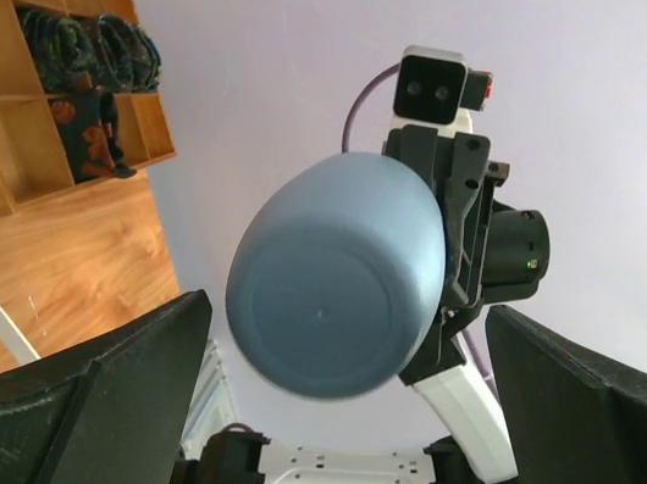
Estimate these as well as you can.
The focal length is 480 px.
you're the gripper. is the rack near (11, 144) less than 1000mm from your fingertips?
yep

